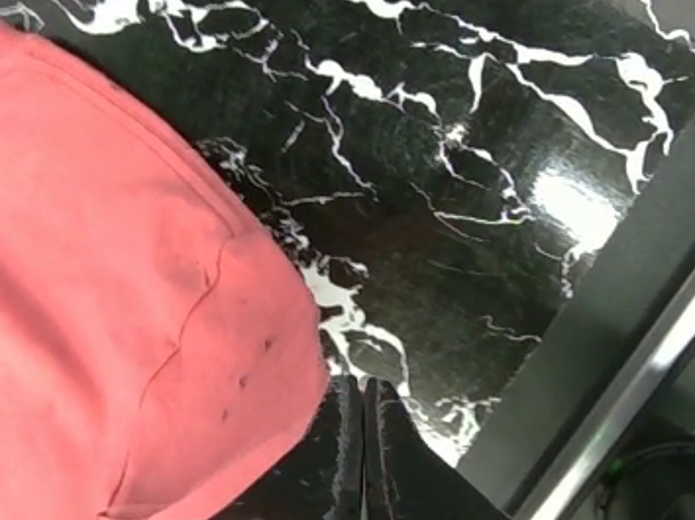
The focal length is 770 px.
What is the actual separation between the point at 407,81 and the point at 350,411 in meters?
0.224

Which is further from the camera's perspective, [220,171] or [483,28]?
[220,171]

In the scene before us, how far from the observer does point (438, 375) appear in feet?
1.139

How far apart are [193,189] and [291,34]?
0.079 m

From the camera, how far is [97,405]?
35.4 cm

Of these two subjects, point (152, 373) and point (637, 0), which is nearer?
point (637, 0)

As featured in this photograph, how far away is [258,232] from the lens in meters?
0.344

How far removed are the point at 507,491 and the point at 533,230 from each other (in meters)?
0.126

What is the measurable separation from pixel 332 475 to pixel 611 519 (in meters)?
0.254

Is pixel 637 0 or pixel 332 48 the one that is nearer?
pixel 637 0

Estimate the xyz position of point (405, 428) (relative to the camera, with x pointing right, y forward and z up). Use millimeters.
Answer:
(9, 116, -26)

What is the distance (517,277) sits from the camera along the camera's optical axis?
332 millimetres

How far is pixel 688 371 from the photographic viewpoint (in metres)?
0.317

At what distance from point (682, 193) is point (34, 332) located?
0.295 metres

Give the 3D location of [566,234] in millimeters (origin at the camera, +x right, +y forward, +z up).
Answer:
(93, 324, 11)

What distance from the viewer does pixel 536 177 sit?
1.057ft

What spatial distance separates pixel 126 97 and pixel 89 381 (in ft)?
0.427

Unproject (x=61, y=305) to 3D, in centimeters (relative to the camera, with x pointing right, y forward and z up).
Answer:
(-13.3, 36.1, -2.1)

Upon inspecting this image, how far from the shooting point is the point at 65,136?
353mm

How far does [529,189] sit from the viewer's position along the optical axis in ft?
1.062

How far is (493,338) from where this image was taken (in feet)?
1.113
